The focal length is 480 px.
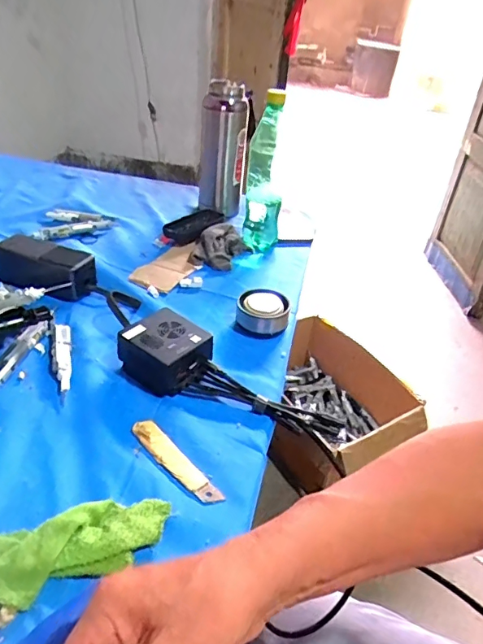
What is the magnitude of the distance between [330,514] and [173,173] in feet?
6.50

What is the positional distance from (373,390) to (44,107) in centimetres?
172.4

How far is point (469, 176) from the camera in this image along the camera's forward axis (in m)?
1.77

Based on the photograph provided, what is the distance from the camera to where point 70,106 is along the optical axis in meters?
1.96

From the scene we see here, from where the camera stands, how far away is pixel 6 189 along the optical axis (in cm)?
88.1

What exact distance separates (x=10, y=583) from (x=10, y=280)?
405 millimetres

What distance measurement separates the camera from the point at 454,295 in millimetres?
1761

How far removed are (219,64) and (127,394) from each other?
5.926 feet

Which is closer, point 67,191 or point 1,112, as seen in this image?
point 67,191

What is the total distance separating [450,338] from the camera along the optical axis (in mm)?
1601

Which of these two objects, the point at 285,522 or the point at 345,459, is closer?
the point at 285,522

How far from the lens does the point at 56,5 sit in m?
1.70

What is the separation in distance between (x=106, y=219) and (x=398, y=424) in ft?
2.44

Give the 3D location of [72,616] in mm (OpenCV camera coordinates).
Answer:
(-111, 194, 315)

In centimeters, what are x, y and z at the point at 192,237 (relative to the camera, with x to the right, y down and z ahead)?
(-7.9, -13.6, 76.7)

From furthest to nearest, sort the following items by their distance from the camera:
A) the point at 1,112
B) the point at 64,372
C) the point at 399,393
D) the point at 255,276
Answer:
the point at 1,112
the point at 399,393
the point at 255,276
the point at 64,372

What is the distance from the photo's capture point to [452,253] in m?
1.82

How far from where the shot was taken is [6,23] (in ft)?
5.66

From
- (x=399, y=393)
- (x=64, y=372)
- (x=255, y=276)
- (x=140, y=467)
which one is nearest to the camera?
(x=140, y=467)

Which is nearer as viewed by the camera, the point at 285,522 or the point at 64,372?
the point at 285,522

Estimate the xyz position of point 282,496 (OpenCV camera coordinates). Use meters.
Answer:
(0.092, 0.393, 1.078)

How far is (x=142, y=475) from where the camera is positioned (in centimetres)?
41.7

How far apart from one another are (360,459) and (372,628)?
23.51 inches
